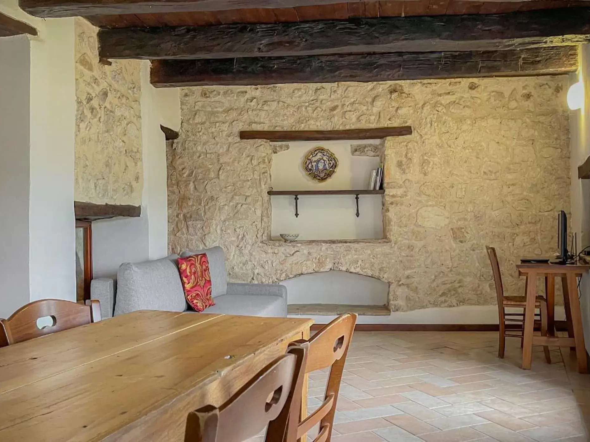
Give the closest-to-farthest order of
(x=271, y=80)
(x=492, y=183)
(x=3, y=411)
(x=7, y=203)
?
(x=3, y=411), (x=7, y=203), (x=271, y=80), (x=492, y=183)

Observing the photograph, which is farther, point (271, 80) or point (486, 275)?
point (486, 275)

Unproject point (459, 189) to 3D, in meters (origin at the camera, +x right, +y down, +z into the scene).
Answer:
(1.70, -0.33, 6.08)

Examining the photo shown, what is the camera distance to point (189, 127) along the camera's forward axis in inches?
249

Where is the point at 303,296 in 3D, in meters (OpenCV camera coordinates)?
(0.10, 0.87, 6.61)

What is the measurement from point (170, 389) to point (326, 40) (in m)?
3.37

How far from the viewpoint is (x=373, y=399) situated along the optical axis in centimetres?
370

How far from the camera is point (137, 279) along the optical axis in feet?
12.7

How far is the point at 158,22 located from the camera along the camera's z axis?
426 centimetres

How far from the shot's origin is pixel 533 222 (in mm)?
6017

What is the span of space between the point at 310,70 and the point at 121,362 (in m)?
3.82

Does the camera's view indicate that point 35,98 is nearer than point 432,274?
Yes

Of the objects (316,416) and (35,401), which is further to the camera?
(316,416)

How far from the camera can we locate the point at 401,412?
11.2ft

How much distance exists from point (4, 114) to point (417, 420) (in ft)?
9.93

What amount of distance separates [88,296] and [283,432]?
4.07m

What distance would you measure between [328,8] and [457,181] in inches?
109

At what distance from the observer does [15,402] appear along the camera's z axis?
48.2 inches

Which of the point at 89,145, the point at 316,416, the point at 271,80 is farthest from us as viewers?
the point at 271,80

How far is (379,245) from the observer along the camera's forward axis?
613cm

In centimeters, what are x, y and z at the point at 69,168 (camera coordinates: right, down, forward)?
(-154, -36, 384)

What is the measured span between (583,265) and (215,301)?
2.89 m

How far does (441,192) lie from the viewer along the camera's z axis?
6.10m
